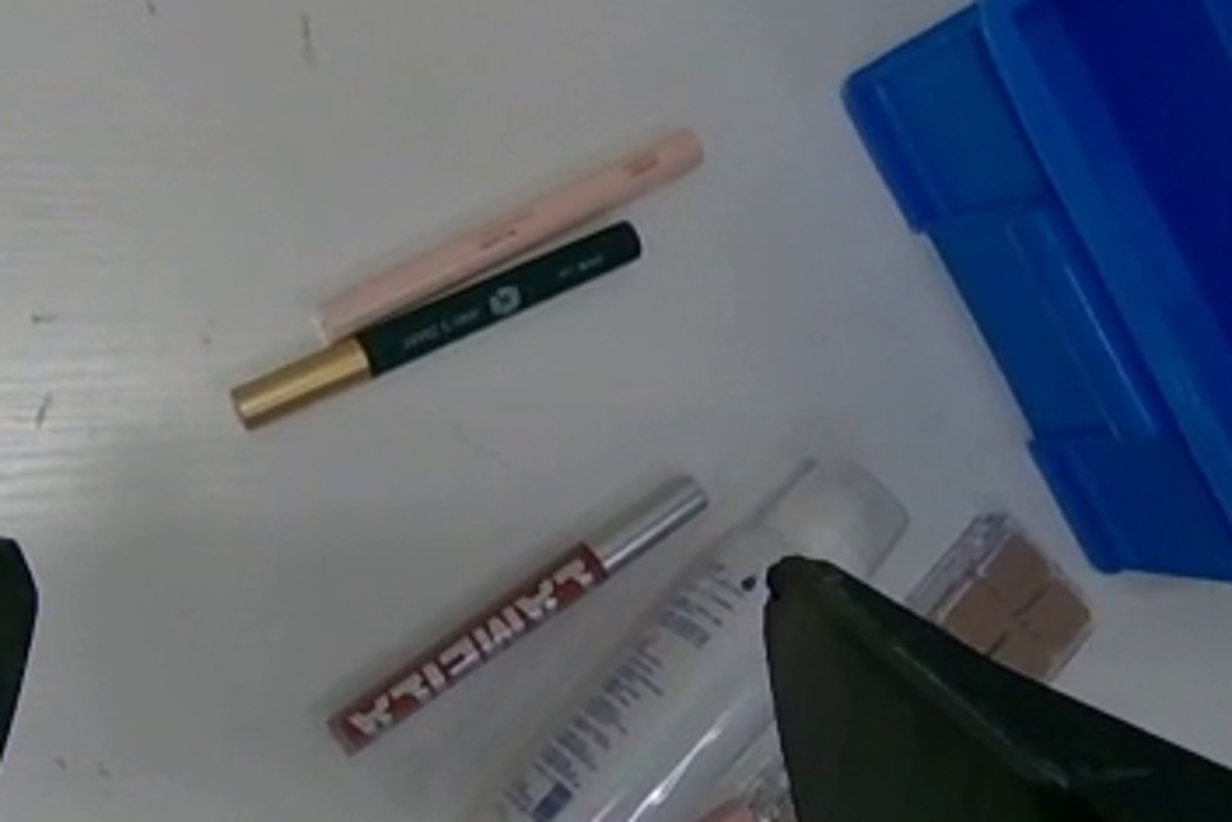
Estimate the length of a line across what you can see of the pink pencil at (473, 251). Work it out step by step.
Physical size ≈ 13.0 cm
Opposite edges: (320, 326), (698, 143)
Size in the image = sqrt((698 - 320)^2 + (326 - 143)^2) = 420 px
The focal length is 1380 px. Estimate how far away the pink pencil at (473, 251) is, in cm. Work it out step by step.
Depth = focal length * physical size / size in the image = 1380 * 13.0 / 420 = 42.7 cm
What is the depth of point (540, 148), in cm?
42.1
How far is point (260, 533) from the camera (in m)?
0.398
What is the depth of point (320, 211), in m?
0.405
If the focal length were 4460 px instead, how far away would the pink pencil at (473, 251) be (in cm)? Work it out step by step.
Depth = focal length * physical size / size in the image = 4460 * 13.0 / 420 = 138.0 cm
